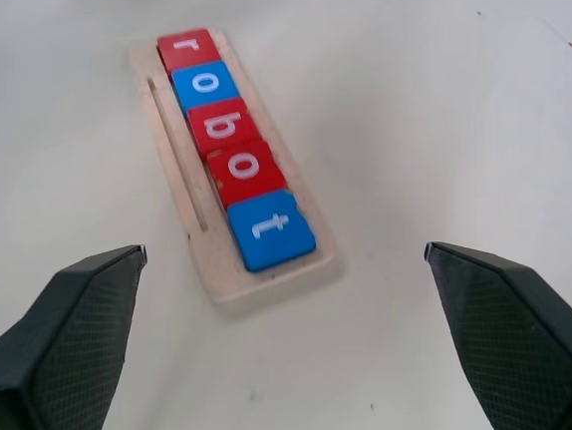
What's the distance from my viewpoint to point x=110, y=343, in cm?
I'd say 7.8cm.
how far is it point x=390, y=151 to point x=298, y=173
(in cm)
Approximately 5.7cm.
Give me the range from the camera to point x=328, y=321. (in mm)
I'd say 169mm.
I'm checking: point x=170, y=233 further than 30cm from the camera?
No.
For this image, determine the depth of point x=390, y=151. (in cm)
About 22.2cm from the camera.
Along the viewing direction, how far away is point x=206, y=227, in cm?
Point x=206, y=227 sits about 18.9cm away.
